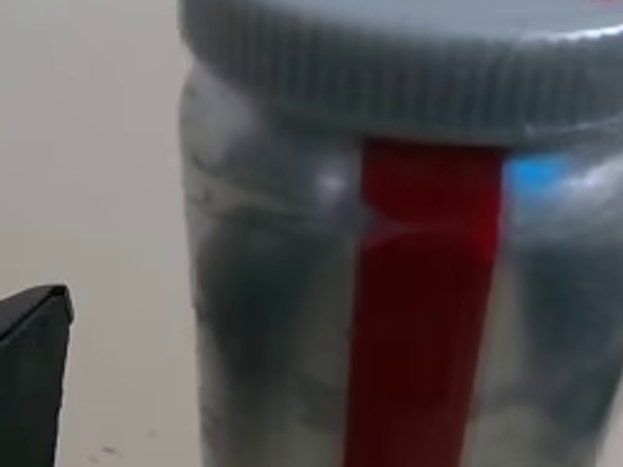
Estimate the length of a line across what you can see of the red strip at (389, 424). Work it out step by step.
Physical span ≈ 1.1 cm
Endpoints: (347, 422), (466, 430)
Span in the image = √((466 − 347)² + (430 − 422)²) = 119 px
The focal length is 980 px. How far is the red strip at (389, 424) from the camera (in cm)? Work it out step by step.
Depth = focal length × physical span / span in the image = 980 × 1.1 / 119 = 9.1 cm
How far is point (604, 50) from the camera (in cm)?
7.5
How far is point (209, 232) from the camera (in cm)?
9.4
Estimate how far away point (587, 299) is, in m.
0.09
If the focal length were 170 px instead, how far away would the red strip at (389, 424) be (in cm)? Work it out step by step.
Depth = focal length × physical span / span in the image = 170 × 1.1 / 119 = 1.6 cm
